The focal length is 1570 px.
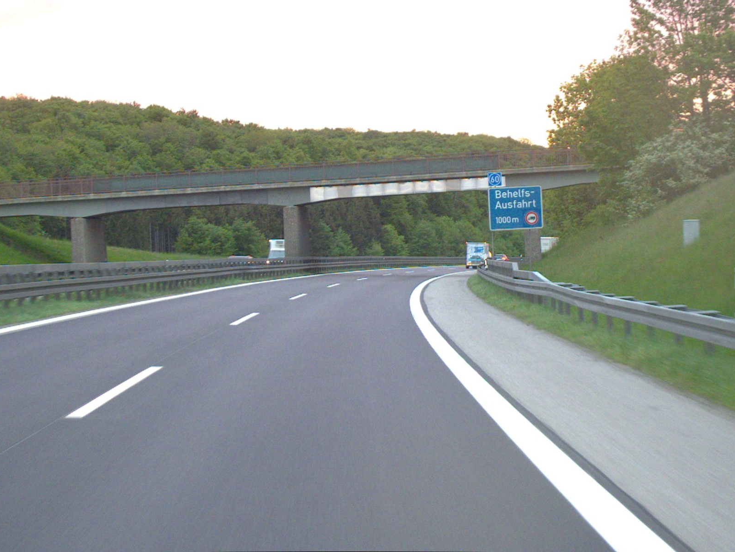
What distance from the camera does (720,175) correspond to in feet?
222

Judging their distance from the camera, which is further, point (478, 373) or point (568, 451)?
point (478, 373)

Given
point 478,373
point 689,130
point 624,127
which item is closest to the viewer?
point 478,373

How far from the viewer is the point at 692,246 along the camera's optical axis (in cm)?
4541

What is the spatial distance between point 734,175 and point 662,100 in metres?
7.05

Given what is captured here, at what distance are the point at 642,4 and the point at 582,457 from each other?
6423cm

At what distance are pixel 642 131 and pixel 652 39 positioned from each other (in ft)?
24.1

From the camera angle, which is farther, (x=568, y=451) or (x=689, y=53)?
(x=689, y=53)

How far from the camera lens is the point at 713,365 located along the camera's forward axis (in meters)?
17.7

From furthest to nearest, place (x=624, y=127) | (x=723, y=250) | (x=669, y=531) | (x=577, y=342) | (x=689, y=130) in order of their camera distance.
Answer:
(x=624, y=127)
(x=689, y=130)
(x=723, y=250)
(x=577, y=342)
(x=669, y=531)

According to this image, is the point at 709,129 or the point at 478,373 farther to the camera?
the point at 709,129

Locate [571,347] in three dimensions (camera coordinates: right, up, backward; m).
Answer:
(3.13, -1.10, -24.26)

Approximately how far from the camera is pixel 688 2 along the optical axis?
2790 inches

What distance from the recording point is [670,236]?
51280 millimetres

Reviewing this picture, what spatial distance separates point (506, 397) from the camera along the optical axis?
16370mm

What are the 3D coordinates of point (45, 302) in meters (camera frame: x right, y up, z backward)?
(-7.49, -0.62, -36.46)

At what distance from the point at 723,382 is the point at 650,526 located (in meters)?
7.95

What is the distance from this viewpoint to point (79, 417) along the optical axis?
14.0 m

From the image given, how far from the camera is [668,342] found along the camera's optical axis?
847 inches

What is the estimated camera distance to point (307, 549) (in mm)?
8101

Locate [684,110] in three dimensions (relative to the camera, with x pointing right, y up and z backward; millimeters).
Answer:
(15807, 8173, -78791)

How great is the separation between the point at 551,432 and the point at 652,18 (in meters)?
61.2

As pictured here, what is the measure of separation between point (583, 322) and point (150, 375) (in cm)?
1311
